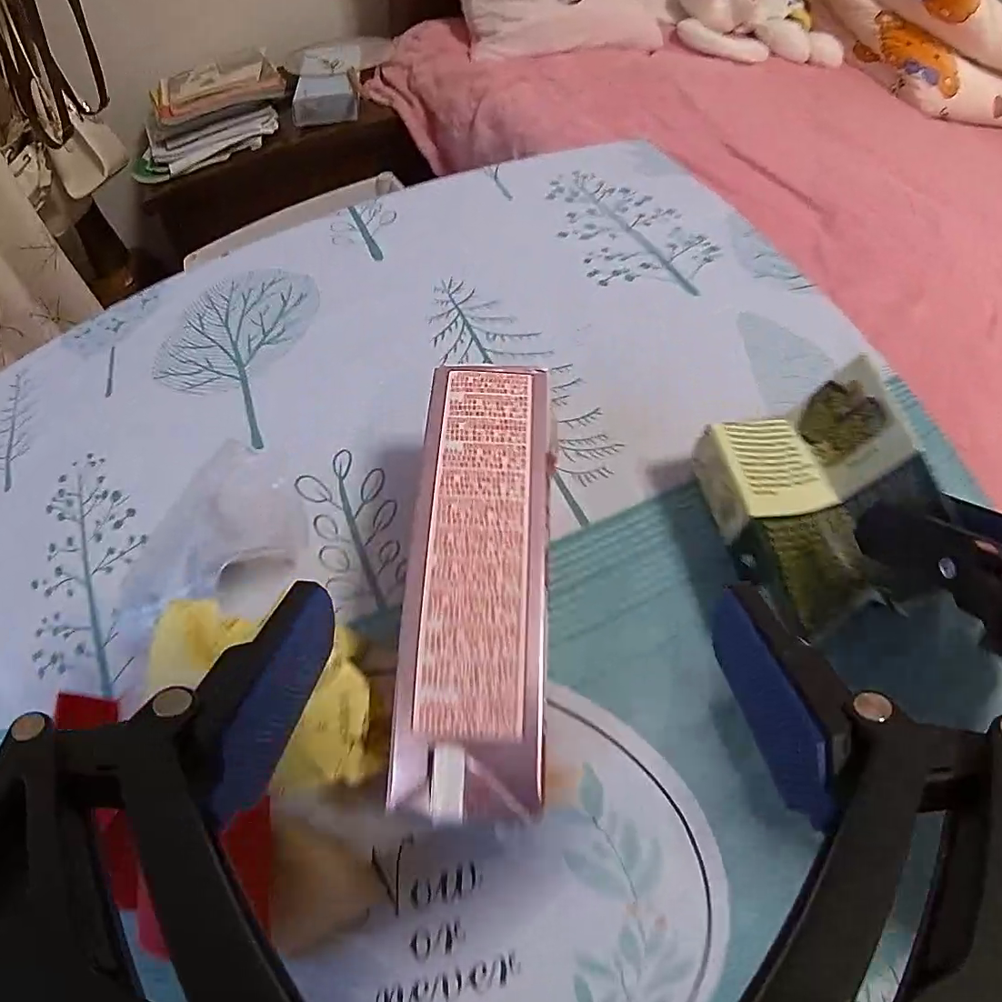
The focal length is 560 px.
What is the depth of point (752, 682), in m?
0.090
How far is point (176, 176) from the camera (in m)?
0.687
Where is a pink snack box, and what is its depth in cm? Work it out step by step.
Pixel: (474, 582)
Endpoints: (405, 592), (546, 597)
Size in pixels = √((546 − 405)² + (597 − 592)²) = 141 px
Real size ≈ 3.7 cm
Depth = focal length × real size / size in pixels = 560 × 3.7 / 141 = 14.7 cm
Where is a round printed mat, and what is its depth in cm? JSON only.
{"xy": [609, 899], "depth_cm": 13.4}
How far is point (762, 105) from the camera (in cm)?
70.6
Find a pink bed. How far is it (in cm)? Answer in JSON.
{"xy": [882, 210], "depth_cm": 56.8}
